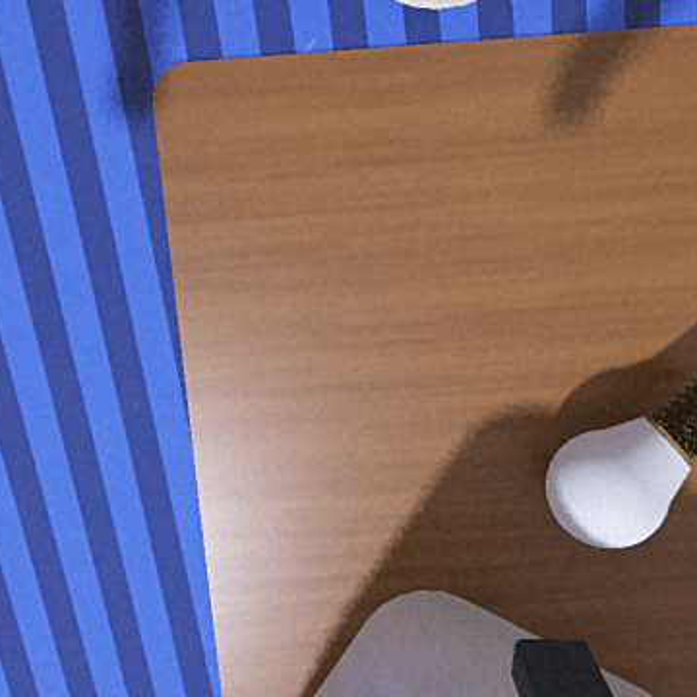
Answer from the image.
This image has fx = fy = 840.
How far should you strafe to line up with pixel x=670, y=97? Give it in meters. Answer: The left-right offset of pixel x=670, y=97 with respect to the end effector is 0.104 m right.
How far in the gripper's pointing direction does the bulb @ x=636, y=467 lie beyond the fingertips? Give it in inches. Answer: The fingertips would draw level with the bulb @ x=636, y=467 after a forward move of 3.2 in.
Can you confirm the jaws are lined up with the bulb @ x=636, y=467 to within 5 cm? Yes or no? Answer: No.
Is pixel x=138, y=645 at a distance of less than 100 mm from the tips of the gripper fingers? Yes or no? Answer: No.
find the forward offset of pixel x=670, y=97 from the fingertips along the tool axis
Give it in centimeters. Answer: Counting only the direction the gripper points, pixel x=670, y=97 is ahead of the jaw tips by 10.8 cm.
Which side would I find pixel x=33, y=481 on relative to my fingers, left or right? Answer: Measured against the claw, pixel x=33, y=481 lies left.
